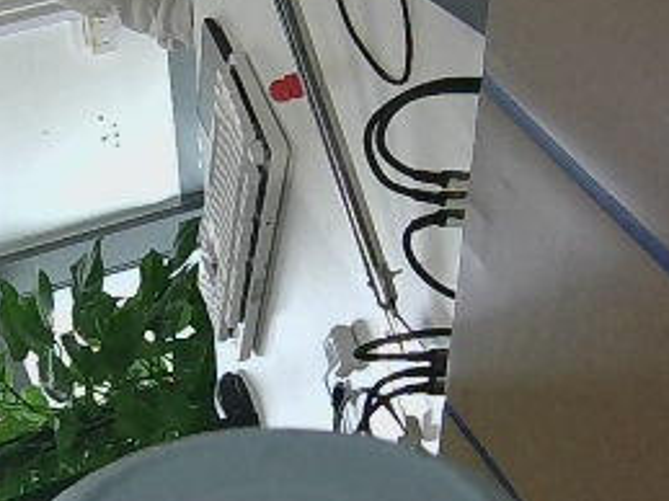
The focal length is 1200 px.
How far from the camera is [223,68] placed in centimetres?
120.0

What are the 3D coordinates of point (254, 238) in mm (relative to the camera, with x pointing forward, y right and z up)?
(1268, -85, 12)

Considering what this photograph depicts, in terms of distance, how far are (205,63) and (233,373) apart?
461mm

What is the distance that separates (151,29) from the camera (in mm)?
1647

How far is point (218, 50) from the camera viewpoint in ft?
4.071

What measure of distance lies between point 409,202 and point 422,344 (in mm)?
117

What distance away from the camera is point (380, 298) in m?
0.967

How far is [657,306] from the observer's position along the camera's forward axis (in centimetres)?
53.1

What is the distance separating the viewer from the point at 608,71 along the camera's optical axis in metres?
0.516

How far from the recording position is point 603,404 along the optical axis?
23.48 inches

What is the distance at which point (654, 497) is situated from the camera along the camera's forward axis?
57.6cm

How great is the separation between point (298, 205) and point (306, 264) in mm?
64

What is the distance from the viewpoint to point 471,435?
751mm

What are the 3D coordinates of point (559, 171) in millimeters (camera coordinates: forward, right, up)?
(571, 102, 36)

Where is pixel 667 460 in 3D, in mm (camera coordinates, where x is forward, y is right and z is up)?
(559, 148, -95)
